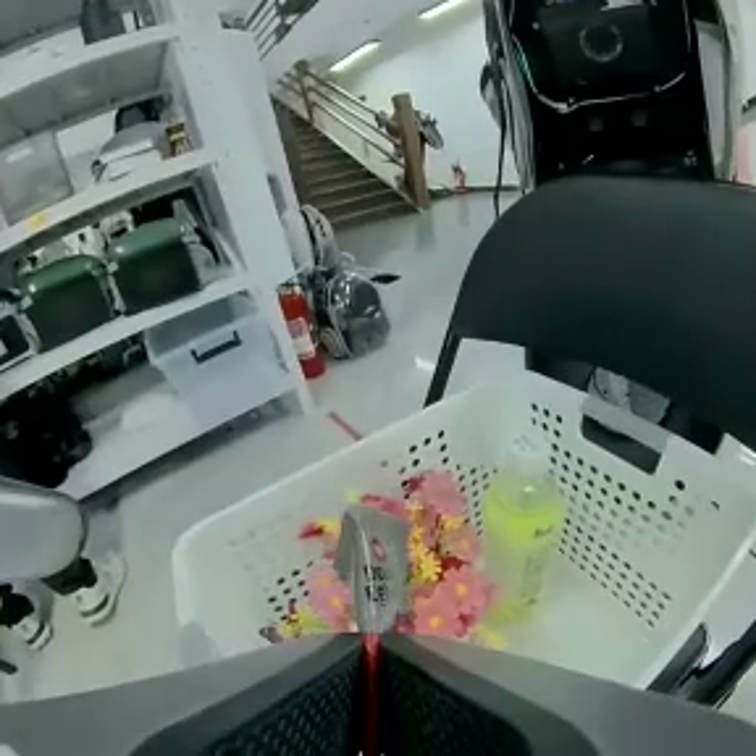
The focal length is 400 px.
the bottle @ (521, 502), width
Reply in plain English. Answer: Edge to edge, the bottle @ (521, 502) spans 5.9 centimetres.
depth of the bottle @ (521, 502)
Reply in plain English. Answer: The camera is separated from the bottle @ (521, 502) by 28.2 centimetres.
